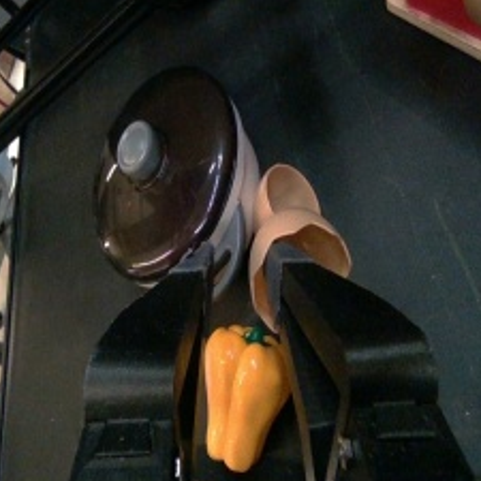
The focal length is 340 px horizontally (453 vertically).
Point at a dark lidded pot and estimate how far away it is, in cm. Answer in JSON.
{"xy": [163, 195], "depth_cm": 20.1}
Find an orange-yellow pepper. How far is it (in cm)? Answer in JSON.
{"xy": [246, 392], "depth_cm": 17.8}
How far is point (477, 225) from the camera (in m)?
0.183
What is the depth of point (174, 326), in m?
0.086
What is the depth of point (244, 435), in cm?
18.1
